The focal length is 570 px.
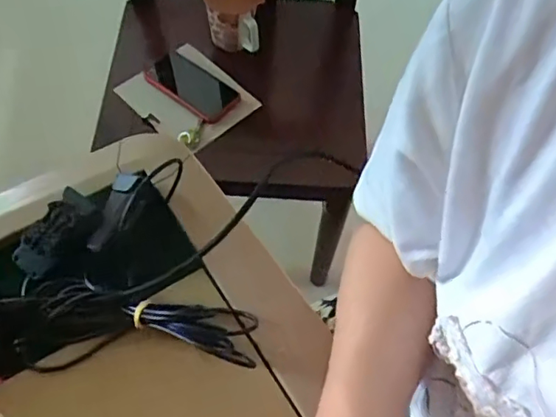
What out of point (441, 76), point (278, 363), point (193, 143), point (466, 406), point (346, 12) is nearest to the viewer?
point (441, 76)

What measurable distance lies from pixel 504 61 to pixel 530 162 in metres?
0.047

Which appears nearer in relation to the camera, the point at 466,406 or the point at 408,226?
the point at 408,226

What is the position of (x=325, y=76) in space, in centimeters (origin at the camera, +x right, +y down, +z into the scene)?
(9.3, -26.0, 112.6)

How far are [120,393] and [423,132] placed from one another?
11.28 inches

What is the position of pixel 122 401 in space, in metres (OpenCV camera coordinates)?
(-0.116, 0.144, 0.416)

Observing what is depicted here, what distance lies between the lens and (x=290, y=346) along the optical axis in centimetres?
43.5

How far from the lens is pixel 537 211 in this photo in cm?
26.4

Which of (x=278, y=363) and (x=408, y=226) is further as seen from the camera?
(x=278, y=363)

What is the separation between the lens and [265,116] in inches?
39.78

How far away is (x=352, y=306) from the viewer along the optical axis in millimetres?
388

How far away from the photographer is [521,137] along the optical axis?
0.850ft

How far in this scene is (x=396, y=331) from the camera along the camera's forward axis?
37.4 cm

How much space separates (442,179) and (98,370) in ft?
0.917

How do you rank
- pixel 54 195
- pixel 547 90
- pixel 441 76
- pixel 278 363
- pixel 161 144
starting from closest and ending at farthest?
1. pixel 547 90
2. pixel 441 76
3. pixel 278 363
4. pixel 54 195
5. pixel 161 144

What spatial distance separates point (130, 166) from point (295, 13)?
71.2 centimetres

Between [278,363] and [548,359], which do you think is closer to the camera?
[548,359]

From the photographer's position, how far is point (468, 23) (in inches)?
10.22

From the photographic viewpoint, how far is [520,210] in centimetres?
27.1

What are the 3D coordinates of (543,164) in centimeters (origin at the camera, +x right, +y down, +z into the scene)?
(11.6, -1.9, 25.4)

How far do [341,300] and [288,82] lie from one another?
0.723m

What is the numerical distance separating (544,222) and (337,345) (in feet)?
0.522

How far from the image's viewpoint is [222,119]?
3.090 feet
